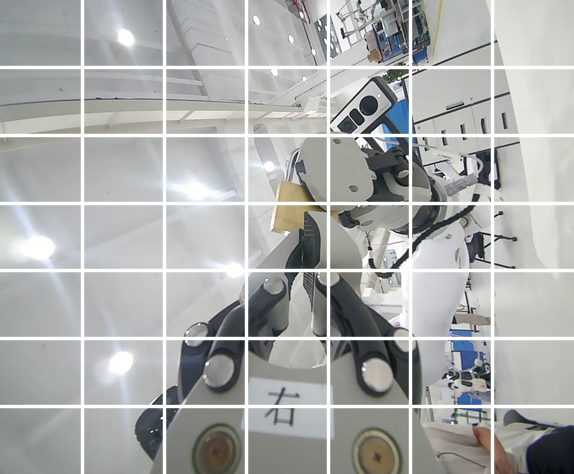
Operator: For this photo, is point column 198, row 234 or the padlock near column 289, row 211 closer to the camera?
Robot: the padlock near column 289, row 211
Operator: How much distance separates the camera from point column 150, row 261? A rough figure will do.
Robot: 9 ft
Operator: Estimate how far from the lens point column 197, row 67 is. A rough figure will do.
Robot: 12 ft
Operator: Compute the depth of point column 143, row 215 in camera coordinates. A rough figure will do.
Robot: 9 ft
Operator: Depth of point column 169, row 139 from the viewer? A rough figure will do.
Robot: 11 ft
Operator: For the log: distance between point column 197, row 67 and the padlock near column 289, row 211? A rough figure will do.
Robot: 15 ft
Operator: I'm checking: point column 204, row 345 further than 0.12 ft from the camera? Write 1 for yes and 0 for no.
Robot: 1
